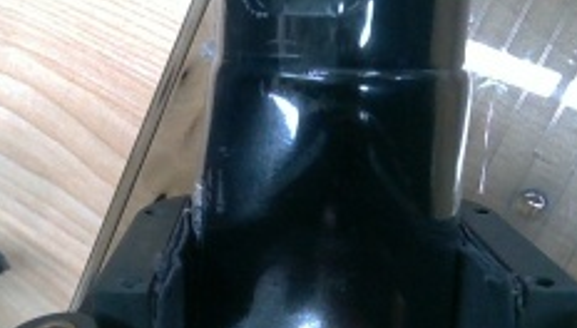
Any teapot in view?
No.
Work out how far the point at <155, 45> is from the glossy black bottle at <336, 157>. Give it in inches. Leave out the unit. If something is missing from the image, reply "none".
5.6
